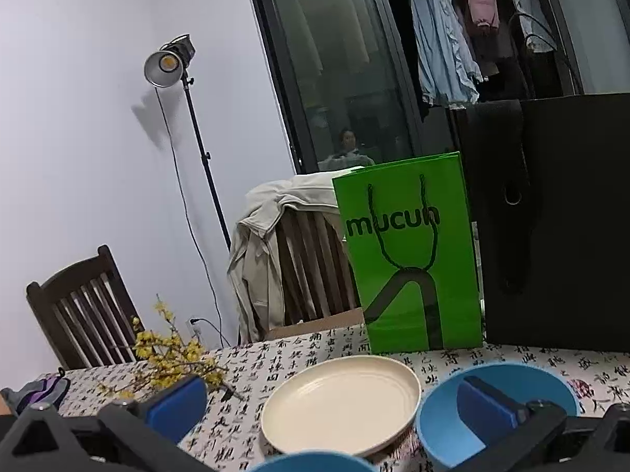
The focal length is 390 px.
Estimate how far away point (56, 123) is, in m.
1.004
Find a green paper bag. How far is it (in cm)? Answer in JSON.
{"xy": [405, 216], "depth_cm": 49.8}
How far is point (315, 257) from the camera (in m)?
1.322
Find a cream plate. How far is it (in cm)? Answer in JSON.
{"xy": [353, 406], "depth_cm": 48.5}
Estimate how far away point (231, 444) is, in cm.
46.2
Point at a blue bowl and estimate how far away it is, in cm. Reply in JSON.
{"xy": [448, 440], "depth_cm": 34.6}
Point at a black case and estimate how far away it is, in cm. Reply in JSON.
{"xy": [566, 188], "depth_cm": 38.6}
